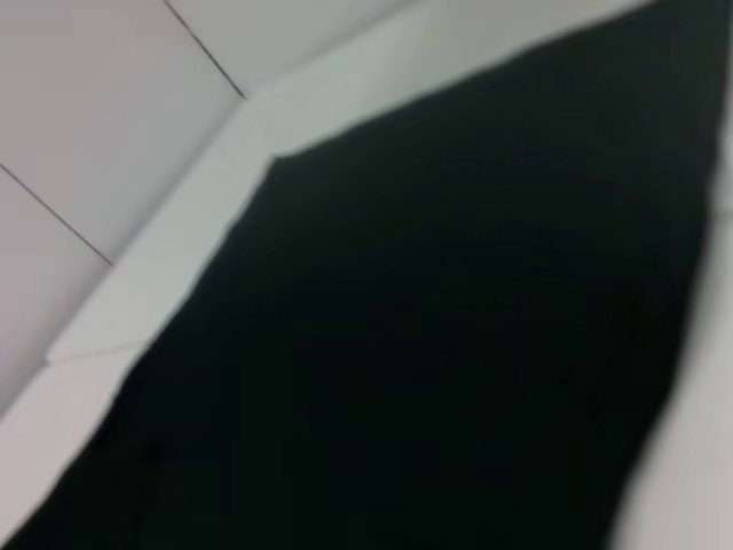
From the camera's point of view, is the shirt at (459,345) more than 1000 millimetres away? -> nope
When you look at this picture and think about how far things are from the camera, which would you say is nearer, pixel (664,187) or pixel (604,432)? -> pixel (604,432)
Would pixel (56,242) be more than 2000 millimetres from the camera in this shot? -> nope
